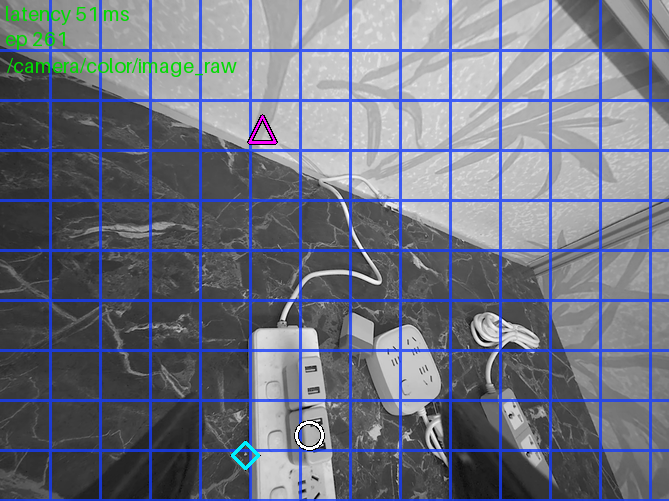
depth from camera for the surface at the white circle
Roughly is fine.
about 10 in
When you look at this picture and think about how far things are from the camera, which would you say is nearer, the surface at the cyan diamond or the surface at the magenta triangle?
the surface at the cyan diamond
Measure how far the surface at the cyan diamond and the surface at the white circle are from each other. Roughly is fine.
about 3 in
